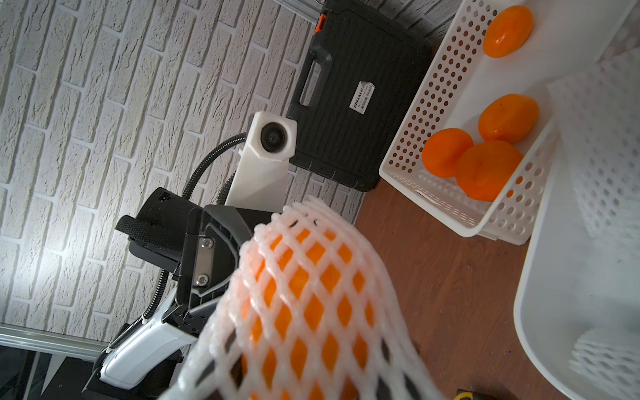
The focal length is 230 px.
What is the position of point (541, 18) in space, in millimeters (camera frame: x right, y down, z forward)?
(305, -234, 345)

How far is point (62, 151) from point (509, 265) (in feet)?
2.931

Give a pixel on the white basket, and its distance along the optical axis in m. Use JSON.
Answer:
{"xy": [434, 85], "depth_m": 0.437}

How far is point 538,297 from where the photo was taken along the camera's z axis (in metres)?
0.223

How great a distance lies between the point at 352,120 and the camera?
57.2 cm

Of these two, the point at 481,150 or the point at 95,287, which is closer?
the point at 481,150

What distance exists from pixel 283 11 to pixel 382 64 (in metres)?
0.311

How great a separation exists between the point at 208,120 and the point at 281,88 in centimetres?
21.7

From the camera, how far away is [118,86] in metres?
0.535

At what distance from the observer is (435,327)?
0.358 metres

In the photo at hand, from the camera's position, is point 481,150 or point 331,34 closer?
point 481,150

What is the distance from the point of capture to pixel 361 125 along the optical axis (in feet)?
1.900

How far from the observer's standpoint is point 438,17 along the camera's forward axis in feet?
1.774

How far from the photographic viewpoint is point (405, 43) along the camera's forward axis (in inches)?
21.63

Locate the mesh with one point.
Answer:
(307,301)

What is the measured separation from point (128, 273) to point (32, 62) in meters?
0.509

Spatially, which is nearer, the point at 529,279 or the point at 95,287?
the point at 529,279

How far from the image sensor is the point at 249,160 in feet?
0.448

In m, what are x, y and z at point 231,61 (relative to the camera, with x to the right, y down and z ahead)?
(-0.237, -0.340, 0.601)
